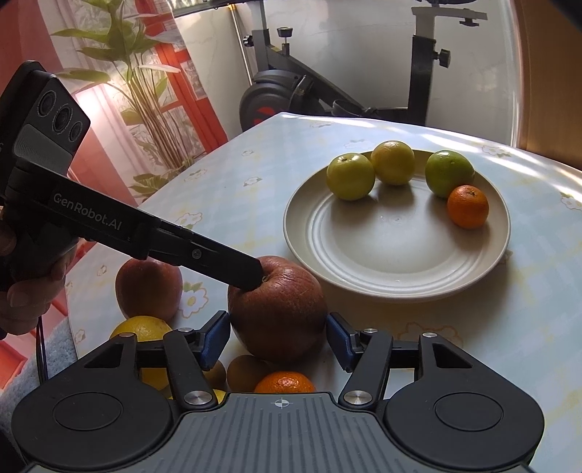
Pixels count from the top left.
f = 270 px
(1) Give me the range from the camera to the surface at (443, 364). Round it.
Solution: 7 cm
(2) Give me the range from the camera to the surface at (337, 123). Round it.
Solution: 44 cm
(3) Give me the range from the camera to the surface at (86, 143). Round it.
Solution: 56 cm
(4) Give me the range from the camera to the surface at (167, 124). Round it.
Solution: 72 cm
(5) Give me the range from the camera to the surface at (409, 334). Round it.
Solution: 16 cm
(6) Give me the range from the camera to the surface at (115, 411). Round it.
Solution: 5 cm
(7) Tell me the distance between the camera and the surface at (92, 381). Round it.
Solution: 5 cm
